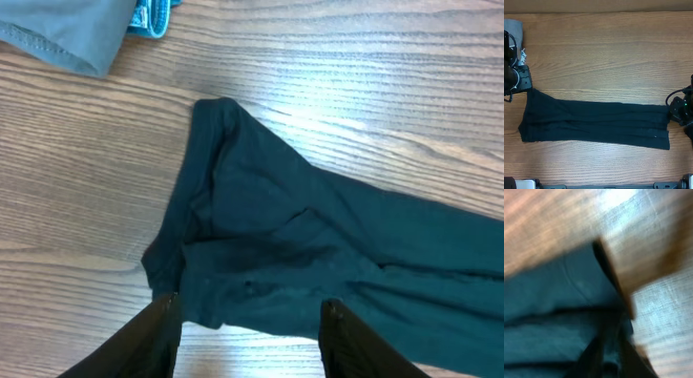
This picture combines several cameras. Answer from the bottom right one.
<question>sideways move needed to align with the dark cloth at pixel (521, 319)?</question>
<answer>Left: 8 centimeters</answer>
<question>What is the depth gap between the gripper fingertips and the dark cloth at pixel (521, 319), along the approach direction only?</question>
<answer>5 centimeters</answer>
